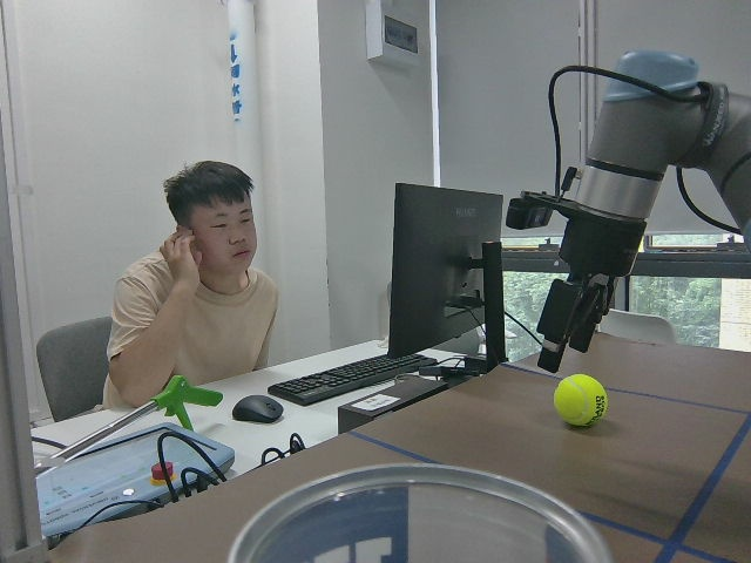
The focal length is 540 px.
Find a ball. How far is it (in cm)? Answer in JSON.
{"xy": [580, 399], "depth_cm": 70.8}
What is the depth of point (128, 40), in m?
2.316
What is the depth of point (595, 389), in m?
0.714
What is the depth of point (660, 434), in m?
0.691
